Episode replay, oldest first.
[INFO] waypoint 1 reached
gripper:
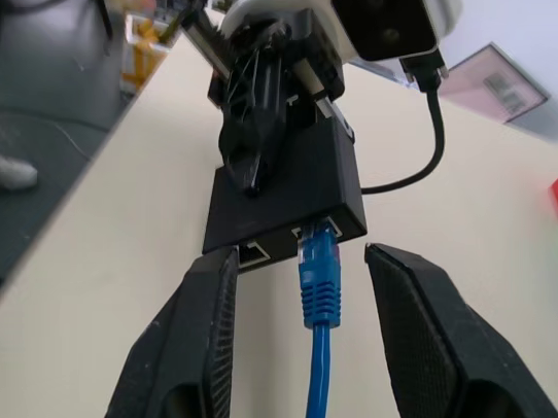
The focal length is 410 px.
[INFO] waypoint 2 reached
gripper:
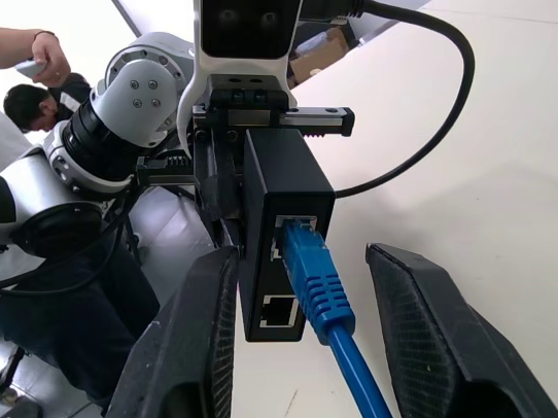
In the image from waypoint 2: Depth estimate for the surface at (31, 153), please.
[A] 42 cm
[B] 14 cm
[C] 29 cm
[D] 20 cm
C
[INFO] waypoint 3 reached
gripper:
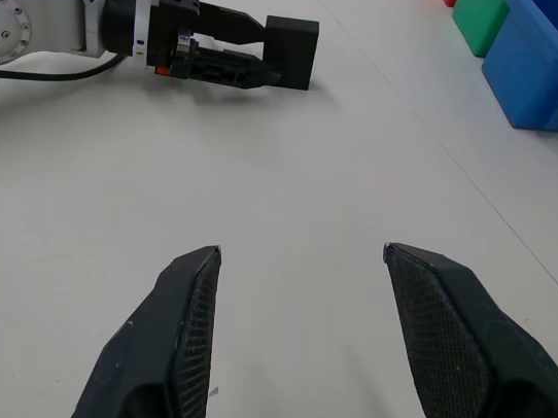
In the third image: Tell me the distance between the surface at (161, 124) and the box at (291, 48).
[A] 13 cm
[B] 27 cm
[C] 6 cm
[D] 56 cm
A
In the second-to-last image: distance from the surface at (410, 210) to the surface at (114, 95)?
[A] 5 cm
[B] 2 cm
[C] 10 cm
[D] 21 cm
D
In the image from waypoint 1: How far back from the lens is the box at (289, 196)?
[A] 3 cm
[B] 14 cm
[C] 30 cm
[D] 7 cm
B
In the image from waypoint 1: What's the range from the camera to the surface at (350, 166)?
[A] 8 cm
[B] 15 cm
B
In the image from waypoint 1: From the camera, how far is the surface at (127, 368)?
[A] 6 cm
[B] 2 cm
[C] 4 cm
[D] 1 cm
A
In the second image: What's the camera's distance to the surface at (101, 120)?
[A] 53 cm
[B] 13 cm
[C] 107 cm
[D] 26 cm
D
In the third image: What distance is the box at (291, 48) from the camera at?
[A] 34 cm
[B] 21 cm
A
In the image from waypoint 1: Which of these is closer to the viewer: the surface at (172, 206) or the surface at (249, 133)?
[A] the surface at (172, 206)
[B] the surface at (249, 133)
B
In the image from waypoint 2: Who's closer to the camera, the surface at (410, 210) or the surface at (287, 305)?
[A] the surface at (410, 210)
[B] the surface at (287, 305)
B
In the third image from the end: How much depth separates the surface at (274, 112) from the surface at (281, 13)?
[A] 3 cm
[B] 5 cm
A
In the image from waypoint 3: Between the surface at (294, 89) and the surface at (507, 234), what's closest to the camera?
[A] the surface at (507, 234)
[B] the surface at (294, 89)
A
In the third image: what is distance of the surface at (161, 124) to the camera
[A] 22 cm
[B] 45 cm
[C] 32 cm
C
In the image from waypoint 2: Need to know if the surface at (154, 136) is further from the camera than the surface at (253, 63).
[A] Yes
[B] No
A
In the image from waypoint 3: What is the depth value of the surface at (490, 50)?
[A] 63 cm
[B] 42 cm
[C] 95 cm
B
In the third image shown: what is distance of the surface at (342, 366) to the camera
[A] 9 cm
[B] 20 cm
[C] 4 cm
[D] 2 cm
B
